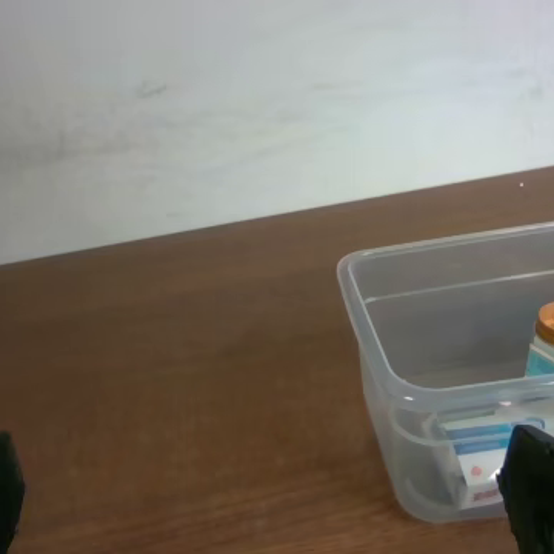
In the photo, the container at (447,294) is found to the right of the gripper.
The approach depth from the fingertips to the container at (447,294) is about 22 centimeters.
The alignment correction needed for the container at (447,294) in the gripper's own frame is 12 centimeters to the right and 8 centimeters down.
